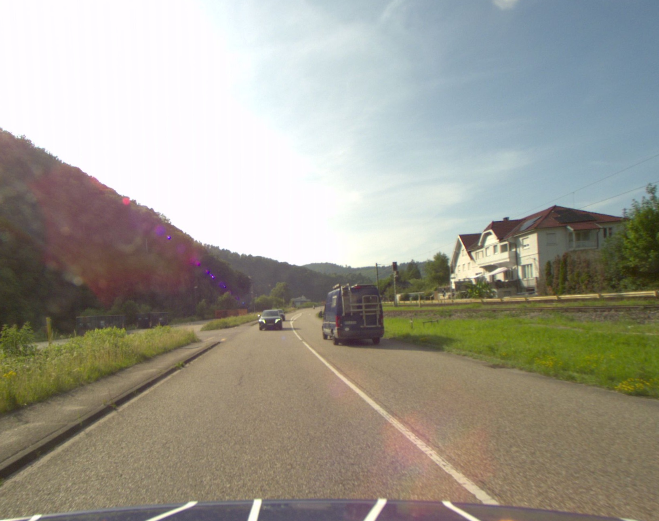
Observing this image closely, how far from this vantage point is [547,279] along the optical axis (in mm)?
42061

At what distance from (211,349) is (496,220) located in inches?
2226

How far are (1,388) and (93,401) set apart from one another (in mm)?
1525

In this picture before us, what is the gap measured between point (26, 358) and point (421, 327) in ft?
62.0

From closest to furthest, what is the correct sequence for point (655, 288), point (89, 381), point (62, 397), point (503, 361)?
point (62, 397) → point (89, 381) → point (503, 361) → point (655, 288)

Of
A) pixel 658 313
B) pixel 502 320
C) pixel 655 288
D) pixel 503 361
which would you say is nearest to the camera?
pixel 503 361

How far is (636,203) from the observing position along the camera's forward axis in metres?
34.3

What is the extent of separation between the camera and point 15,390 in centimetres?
526

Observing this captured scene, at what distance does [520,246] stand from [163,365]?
56.3 m

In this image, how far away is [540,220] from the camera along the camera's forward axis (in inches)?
2202

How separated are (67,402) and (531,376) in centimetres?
982

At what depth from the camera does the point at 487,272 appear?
66.2 metres

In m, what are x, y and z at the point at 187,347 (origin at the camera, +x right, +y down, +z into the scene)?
(-6.70, 3.98, 15.86)

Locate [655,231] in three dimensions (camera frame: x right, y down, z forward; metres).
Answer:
(23.23, -1.67, 33.15)

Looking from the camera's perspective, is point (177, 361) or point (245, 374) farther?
point (177, 361)

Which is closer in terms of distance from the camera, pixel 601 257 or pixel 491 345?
pixel 491 345

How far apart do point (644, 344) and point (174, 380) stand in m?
11.8

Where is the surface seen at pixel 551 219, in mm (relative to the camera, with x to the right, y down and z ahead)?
(27296, -4636, 55252)

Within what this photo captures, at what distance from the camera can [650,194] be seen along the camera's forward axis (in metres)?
33.9

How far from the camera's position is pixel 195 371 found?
9.71 meters

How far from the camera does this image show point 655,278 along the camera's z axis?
32.3 meters

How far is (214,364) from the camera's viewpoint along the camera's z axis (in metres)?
11.1

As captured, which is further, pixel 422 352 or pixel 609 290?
pixel 609 290
